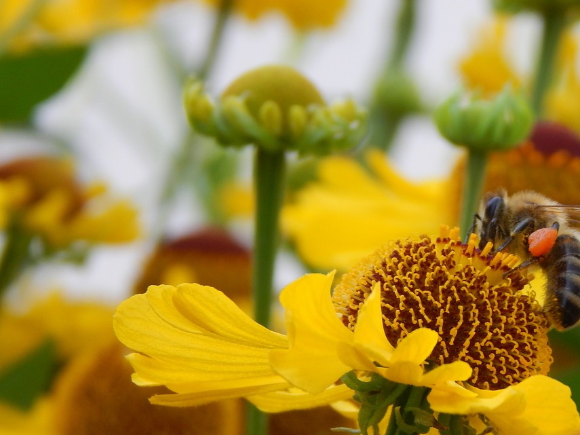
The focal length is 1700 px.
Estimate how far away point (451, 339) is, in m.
0.11
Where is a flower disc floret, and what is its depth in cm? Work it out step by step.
Location: (454, 306)
Edge pixels: (360, 262), (549, 349)
Size in pixels = √((549 - 360)² + (349 - 262)²) = 208 px
Actual size ≈ 1.4 cm
Distance from the camera = focal length · actual size / size in pixels = 1700 · 1.4 / 208 = 11.4 cm
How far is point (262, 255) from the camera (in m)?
0.12
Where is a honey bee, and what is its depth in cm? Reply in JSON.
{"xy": [559, 245], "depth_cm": 13.5}
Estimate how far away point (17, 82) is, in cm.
15.3
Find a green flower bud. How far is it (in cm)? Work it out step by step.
Location: (275, 115)
Edge pixels: (184, 102), (363, 125)
Size in pixels = √((363 - 184)² + (125 - 102)²) = 180 px
Actual size ≈ 1.3 cm
Distance from the camera = focal length · actual size / size in pixels = 1700 · 1.3 / 180 = 12.3 cm
